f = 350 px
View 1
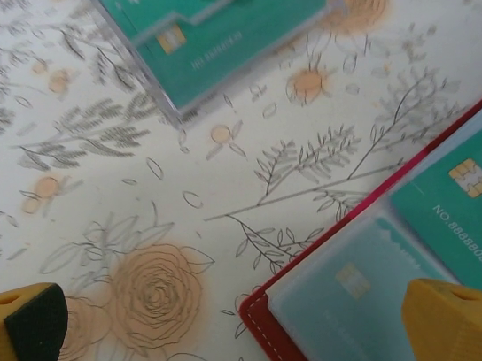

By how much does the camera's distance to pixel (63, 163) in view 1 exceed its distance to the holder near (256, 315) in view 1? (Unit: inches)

1.5

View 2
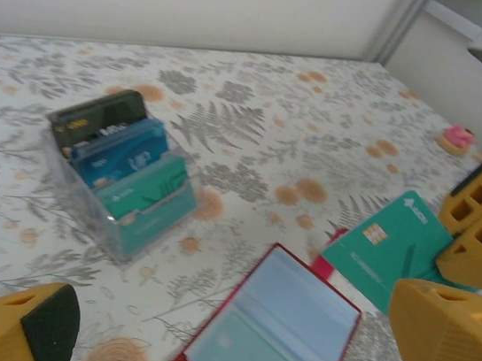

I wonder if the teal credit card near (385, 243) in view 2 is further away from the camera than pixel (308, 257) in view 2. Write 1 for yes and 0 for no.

0

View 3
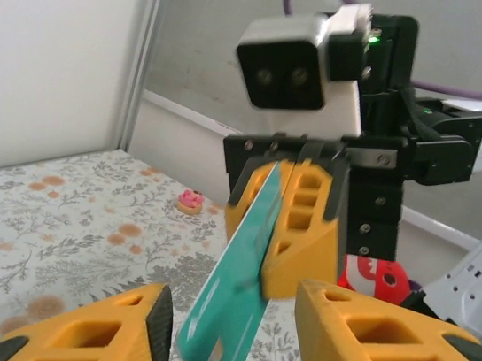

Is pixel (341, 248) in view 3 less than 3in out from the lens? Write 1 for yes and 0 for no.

0

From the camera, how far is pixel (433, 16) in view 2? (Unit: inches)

33.0

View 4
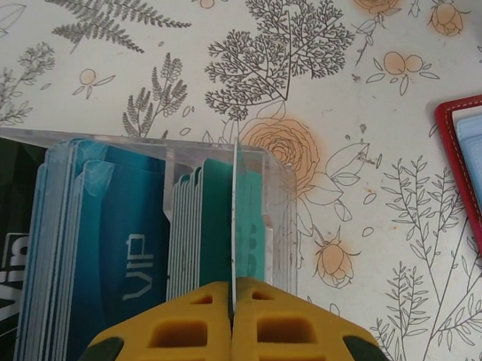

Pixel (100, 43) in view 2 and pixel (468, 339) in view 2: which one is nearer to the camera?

pixel (468, 339) in view 2

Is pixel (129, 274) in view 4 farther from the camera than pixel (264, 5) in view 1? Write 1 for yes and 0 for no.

0

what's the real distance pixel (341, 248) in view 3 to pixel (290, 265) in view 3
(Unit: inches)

1.4

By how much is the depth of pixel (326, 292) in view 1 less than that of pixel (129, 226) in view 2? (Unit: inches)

6.0

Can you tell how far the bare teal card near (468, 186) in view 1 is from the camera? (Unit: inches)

4.7

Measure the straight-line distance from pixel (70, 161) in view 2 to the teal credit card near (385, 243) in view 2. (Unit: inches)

9.2

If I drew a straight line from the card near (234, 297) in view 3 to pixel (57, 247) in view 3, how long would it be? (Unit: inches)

19.5

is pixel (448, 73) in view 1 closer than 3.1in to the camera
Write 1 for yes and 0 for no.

0

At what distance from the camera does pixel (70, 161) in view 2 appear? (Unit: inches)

10.7

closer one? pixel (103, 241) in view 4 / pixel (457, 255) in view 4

pixel (103, 241) in view 4

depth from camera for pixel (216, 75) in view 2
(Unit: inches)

21.9

